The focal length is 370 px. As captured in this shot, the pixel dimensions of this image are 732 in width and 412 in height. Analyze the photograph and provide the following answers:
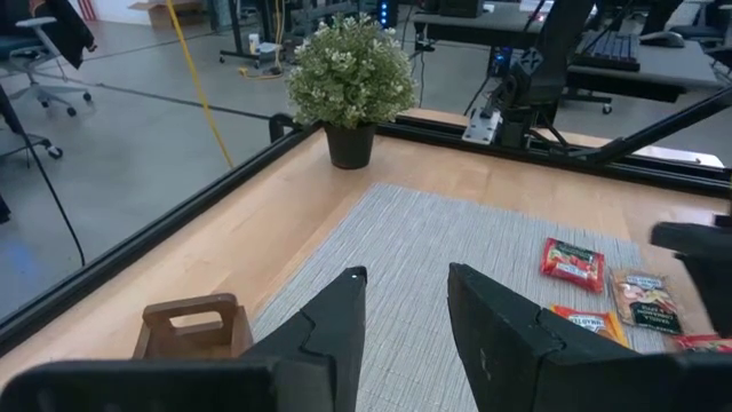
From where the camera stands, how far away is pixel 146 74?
13.390 feet

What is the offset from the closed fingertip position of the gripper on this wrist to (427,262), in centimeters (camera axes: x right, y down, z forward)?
(5.7, 4.2, 31.8)

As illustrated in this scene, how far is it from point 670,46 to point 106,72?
16.432 feet

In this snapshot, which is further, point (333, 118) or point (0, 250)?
point (0, 250)

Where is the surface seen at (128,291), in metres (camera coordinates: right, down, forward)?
(-0.250, 0.085, 0.381)

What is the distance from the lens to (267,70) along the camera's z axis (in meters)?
4.377

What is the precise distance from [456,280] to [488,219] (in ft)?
1.402

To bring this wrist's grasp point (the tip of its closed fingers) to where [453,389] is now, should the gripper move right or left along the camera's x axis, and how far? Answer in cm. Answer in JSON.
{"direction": "right", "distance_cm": 5.8}

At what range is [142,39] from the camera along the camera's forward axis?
5.139 meters

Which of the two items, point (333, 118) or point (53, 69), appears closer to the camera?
point (333, 118)

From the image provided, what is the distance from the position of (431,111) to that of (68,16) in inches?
138.33

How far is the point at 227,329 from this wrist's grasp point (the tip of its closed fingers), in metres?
0.251

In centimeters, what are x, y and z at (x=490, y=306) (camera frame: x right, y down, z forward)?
(2.5, 2.0, 7.7)

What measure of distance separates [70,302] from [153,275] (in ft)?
0.245

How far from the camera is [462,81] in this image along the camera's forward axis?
11.989 ft

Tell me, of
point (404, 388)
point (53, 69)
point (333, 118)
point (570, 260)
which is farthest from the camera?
point (53, 69)

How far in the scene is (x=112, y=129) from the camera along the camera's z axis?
2900 mm

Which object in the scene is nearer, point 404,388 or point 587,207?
point 404,388

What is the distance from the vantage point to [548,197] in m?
0.551

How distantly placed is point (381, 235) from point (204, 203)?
24.6cm

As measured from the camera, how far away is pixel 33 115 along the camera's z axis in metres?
3.122

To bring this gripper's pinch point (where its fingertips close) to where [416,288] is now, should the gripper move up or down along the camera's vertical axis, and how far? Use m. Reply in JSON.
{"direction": "down", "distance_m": 0.065}

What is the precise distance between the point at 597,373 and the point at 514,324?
2.3 centimetres

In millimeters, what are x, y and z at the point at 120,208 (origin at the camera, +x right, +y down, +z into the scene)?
(-1369, -5, 2024)

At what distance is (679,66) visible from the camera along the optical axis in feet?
3.207

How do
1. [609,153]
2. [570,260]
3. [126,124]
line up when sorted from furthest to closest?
[126,124], [609,153], [570,260]

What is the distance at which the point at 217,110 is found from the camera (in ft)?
10.952
